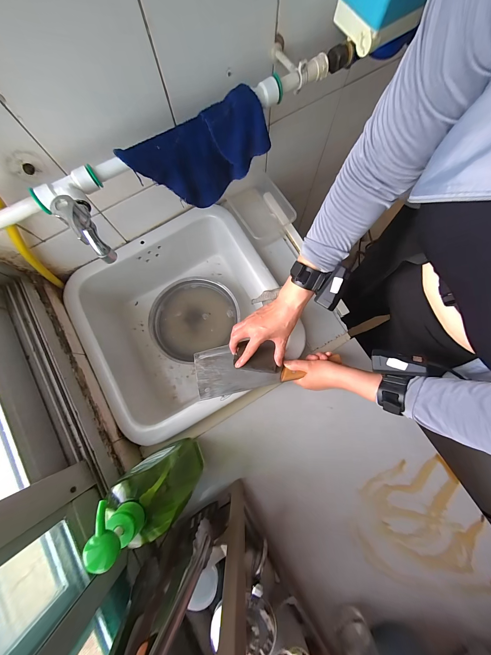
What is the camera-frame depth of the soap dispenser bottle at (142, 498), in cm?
35.6
